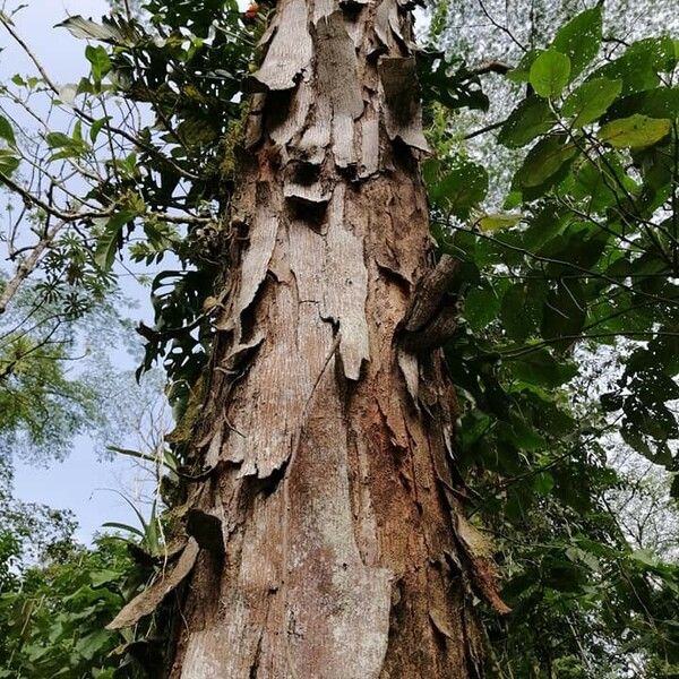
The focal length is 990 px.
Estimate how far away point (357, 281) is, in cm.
181.0
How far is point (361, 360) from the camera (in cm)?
167.7
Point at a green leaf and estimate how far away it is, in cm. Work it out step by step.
Location: (641, 65)
Edges: (592, 76), (672, 49)
Size in pixels = √((672 − 592)² + (76 − 49)²) = 84 px
True size ≈ 15.4 cm
Distance from the camera = focal length × true size / size in pixels = 990 × 15.4 / 84 = 181.5 cm
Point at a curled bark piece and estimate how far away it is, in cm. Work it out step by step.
Location: (346, 289)
Edges: (337, 189), (355, 379)
Size in pixels = √((355 − 337)² + (379 − 189)²) = 191 px
True size ≈ 34.4 cm
Distance from the camera = focal length × true size / size in pixels = 990 × 34.4 / 191 = 178.3 cm
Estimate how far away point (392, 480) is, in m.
1.576
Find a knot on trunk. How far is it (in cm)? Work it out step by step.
Location: (431, 309)
Edges: (415, 352), (450, 257)
Size in pixels = √((450 − 415)² + (352 − 257)²) = 101 px
True size ≈ 17.2 cm
Distance from the camera = focal length × true size / size in pixels = 990 × 17.2 / 101 = 168.6 cm
